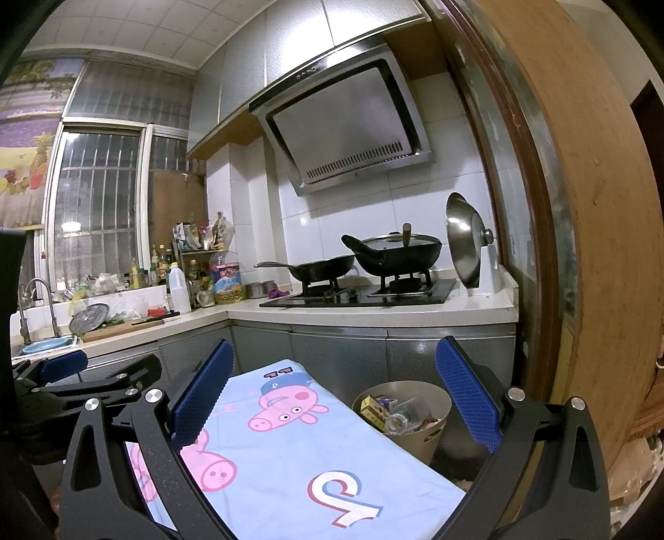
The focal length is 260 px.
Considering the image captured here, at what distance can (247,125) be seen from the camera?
4.197 ft

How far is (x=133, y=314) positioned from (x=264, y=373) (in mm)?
968

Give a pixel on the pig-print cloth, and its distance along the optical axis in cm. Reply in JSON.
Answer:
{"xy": [299, 453], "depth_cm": 33.5}

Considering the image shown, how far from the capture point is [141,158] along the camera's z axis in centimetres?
123.8

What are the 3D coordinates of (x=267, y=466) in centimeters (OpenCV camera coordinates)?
(-10.4, 30.5, 30.3)

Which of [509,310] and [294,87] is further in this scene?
[294,87]

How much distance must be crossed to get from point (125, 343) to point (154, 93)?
197.8 centimetres

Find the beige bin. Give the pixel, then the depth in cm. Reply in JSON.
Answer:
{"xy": [430, 440], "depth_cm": 39.1}

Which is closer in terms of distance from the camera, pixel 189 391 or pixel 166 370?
pixel 189 391

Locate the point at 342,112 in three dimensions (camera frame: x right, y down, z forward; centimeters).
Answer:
(3.6, -69.4, 96.3)

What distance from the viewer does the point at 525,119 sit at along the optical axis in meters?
0.271

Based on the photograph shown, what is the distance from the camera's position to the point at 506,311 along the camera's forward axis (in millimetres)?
503

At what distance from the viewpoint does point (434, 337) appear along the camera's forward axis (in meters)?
0.625

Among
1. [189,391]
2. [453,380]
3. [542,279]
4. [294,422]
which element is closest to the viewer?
[189,391]

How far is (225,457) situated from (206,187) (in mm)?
1837

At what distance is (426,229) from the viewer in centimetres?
111.7

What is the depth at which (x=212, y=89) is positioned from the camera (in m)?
1.281

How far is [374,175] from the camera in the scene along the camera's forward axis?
121.5 cm

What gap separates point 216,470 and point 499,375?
0.669m
